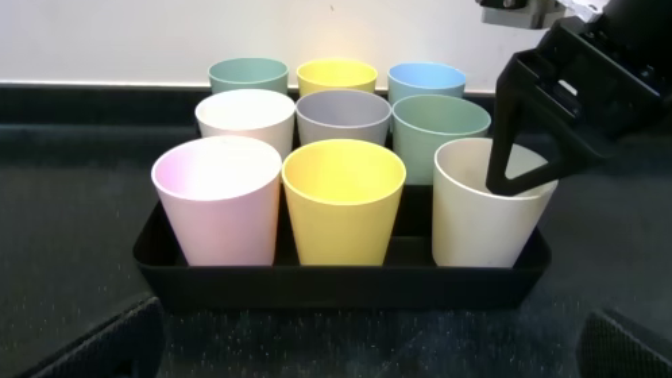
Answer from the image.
how far is the black tray @ column 332, row 281 from the pink cup @ column 216, row 200 in real life
Report lengths in cm.
8.3 cm
How wide is the pink cup @ column 216, row 200, so I know how far to open the claw? Report lengths in cm.
6.4 cm
what is distance of the cream cup @ column 486, row 222 to the camera
Report lengths in cm.
25.3 cm
